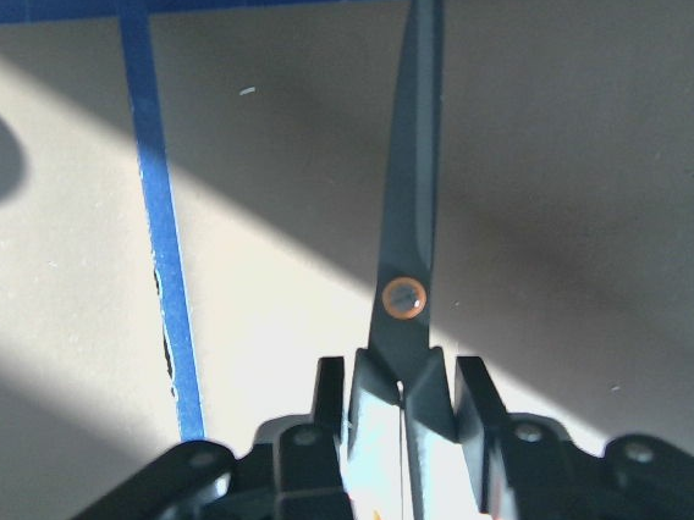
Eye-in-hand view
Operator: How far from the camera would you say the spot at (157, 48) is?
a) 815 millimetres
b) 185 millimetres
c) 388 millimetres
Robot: b)
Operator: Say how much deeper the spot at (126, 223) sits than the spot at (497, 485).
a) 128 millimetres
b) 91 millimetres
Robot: b)
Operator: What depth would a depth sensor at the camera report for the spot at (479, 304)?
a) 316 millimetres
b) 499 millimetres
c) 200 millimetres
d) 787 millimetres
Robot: c)
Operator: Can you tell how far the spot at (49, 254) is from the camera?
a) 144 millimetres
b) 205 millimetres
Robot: b)
